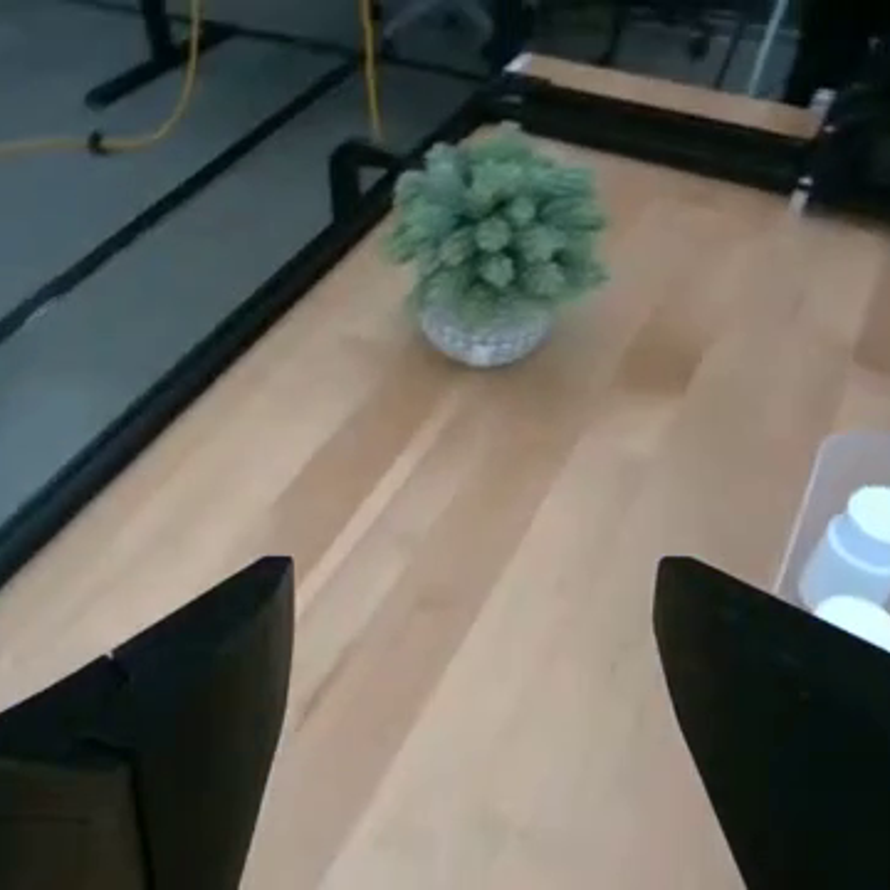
[request] Suppose an object were set at the exact midpoint of the plant and the bottle at (871, 545). Would it show up left of the plant in the image?
[reply] no
[request] Suppose a caption reads 'the bottle at (871, 545) appears on the right side of the plant'. Is the caption in error?
[reply] no
